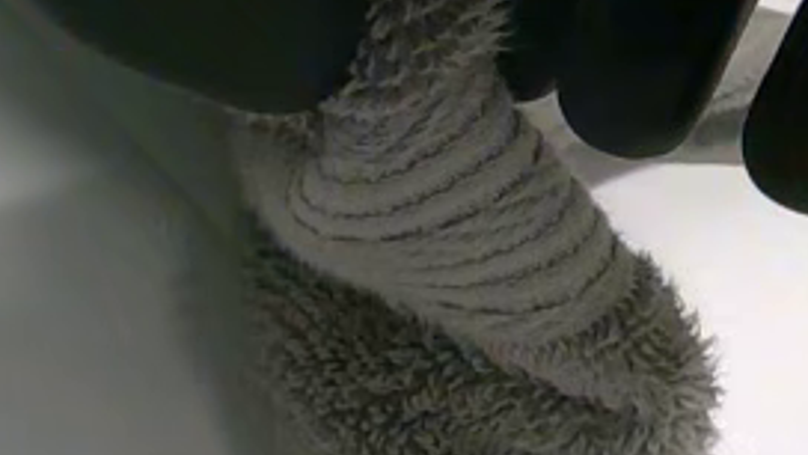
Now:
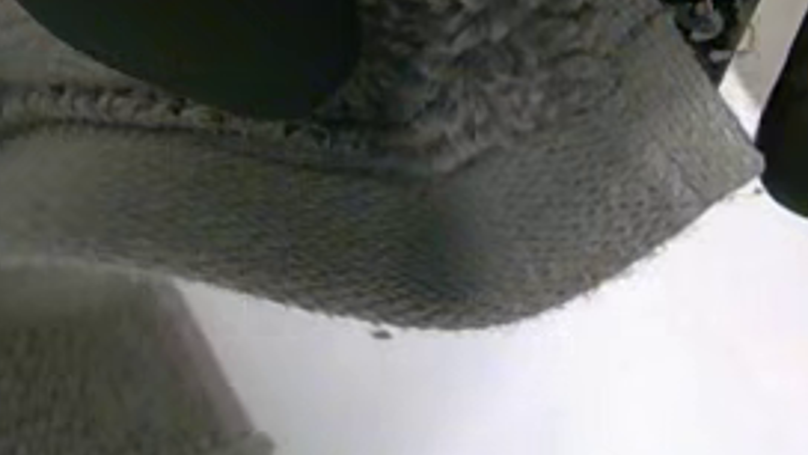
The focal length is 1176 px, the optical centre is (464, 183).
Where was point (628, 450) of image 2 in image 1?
out of view
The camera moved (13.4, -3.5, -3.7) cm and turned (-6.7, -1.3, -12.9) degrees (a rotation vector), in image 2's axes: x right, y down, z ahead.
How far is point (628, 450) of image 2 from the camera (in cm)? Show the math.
Same point in image 1: out of view, so can't triangulate
Estimated depth ≈ 42.0 cm
